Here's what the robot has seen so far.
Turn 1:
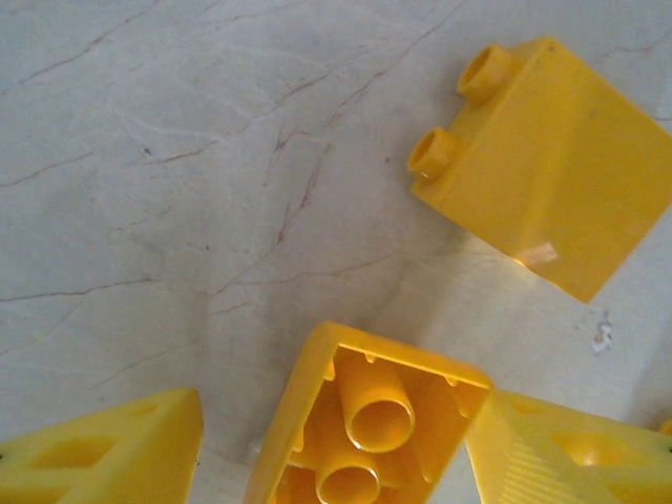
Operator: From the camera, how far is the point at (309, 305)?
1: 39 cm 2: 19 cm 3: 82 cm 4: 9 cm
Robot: 4
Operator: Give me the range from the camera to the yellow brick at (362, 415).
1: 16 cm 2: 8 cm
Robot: 2
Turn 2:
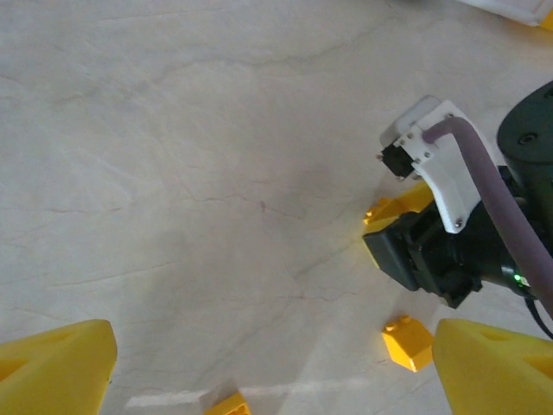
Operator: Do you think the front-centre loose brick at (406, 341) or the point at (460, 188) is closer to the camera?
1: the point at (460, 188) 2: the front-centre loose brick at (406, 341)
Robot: 1
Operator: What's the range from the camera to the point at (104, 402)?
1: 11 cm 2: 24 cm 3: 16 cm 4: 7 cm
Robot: 2
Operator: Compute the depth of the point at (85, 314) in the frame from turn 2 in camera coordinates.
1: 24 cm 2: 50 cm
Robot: 1
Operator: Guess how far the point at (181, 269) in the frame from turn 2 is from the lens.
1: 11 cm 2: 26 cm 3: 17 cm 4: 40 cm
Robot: 2
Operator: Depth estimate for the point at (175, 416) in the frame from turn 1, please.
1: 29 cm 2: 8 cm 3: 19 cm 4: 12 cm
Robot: 2
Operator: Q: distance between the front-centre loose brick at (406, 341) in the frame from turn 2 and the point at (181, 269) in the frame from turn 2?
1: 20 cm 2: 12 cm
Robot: 1
